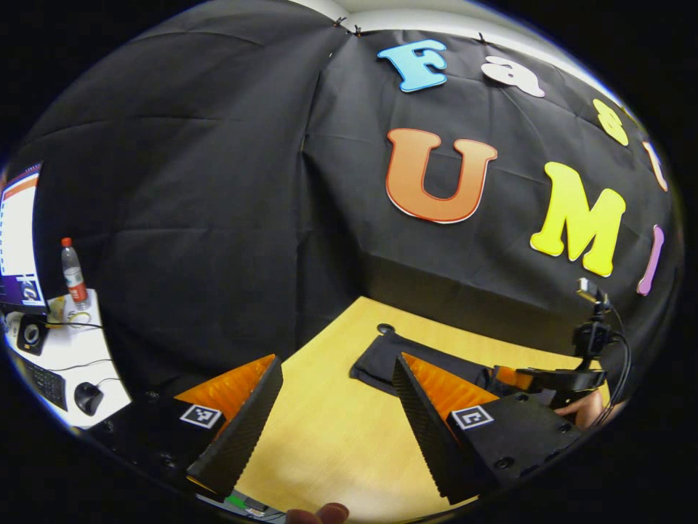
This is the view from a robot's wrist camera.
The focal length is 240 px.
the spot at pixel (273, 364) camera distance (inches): 4.8
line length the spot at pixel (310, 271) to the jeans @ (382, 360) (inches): 16.4
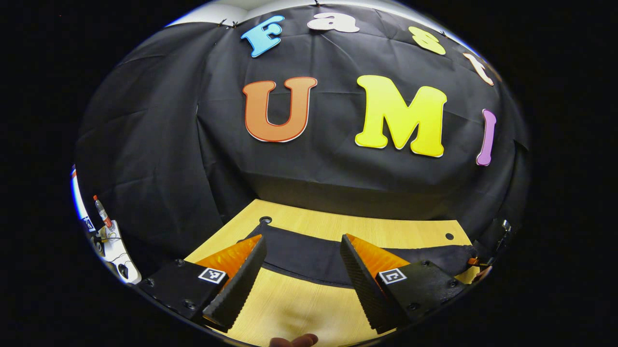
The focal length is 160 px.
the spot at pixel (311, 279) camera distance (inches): 13.5
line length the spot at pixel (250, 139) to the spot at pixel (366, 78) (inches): 19.7
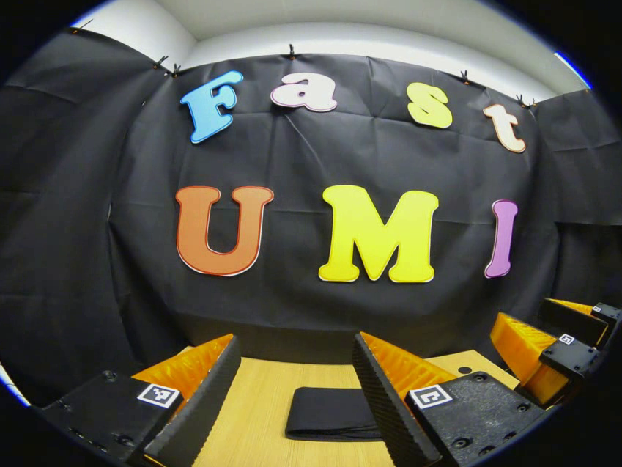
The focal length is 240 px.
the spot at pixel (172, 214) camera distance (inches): 25.2
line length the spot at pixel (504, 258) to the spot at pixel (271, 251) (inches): 29.5
